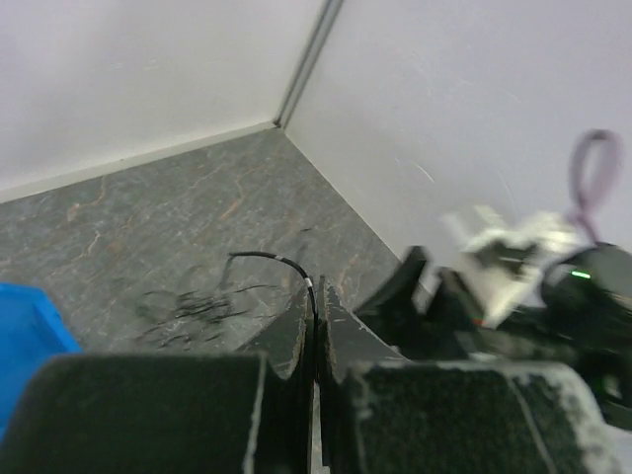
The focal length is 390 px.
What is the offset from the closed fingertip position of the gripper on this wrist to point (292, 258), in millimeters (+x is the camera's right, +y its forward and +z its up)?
(-53, 583, -19)

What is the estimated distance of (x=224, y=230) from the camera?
0.704m

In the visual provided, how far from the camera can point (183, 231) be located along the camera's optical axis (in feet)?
2.189

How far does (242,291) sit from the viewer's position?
0.649 m

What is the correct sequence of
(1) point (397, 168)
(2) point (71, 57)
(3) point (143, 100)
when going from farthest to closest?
(1) point (397, 168) → (3) point (143, 100) → (2) point (71, 57)

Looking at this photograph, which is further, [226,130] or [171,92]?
[226,130]

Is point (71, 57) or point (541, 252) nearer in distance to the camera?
point (541, 252)

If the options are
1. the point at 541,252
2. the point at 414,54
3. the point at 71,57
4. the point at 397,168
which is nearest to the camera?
the point at 541,252

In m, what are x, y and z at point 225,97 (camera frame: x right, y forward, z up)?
(-0.195, 0.779, 0.284)

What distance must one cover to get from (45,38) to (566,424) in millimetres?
627

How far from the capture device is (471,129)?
69.1 cm

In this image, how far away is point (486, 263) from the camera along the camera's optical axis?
0.794 ft

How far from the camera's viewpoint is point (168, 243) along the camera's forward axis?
2.109 ft

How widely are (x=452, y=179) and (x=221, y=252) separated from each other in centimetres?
45.7

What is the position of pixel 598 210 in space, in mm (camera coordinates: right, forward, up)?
(441, 610, 43)

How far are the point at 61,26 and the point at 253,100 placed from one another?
0.414 meters

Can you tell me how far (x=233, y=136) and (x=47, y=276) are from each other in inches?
18.26

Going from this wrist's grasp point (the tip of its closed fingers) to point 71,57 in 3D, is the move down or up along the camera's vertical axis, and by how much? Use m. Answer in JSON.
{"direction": "up", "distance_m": 0.260}

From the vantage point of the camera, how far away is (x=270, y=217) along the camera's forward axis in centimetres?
76.6

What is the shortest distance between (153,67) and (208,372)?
27.02 inches

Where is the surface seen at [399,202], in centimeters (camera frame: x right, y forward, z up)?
(16.9, 84.9, 7.7)

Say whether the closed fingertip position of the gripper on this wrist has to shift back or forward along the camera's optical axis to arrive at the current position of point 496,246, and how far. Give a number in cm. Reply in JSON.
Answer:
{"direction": "forward", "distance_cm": 8.4}

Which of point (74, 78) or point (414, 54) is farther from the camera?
point (414, 54)

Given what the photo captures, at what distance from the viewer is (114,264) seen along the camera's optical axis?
0.585m

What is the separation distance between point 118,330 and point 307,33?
66.2 centimetres

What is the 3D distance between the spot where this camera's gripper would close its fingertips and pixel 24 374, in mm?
118

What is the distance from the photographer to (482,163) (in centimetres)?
70.1
